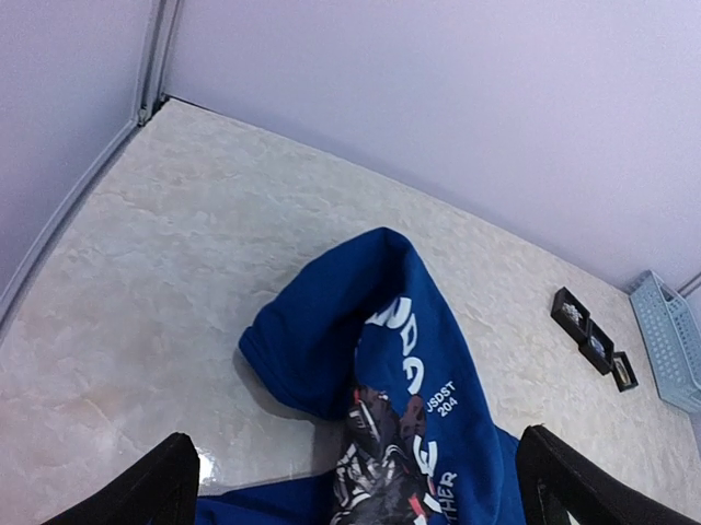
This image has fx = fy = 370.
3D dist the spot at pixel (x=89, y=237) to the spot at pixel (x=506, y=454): 16.6 inches
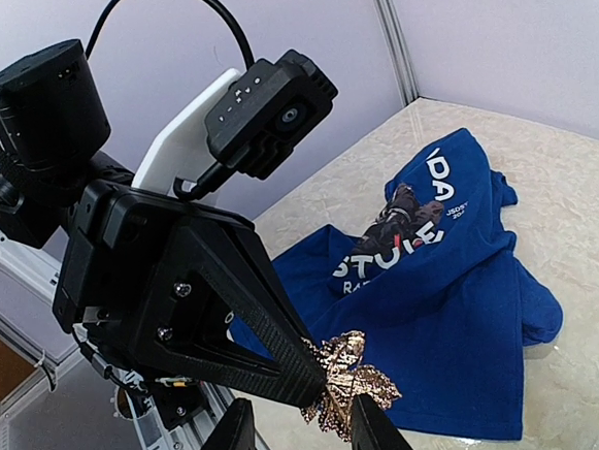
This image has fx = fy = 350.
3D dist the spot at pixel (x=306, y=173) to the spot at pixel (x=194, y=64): 13.0 inches
